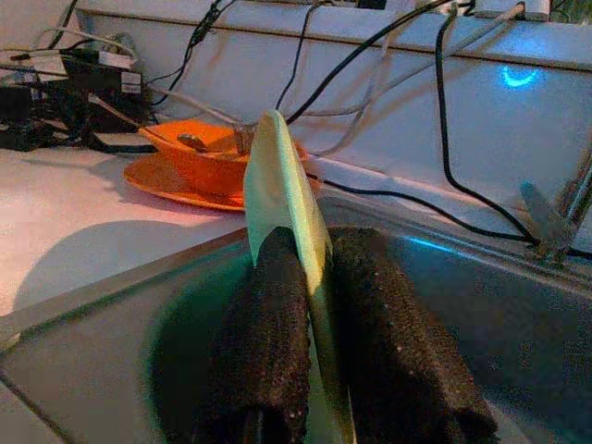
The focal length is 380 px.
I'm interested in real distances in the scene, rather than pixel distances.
distance from the point at 475,32 to the point at 459,240 is roughly 223 millimeters
The estimated depth of the point at 459,240 from the camera is 420 millimeters.
The distance between the lens and the point at 70,413 is 149 millimeters.
Of the point at 536,83 and the point at 62,98, the one sitting further away is the point at 62,98.
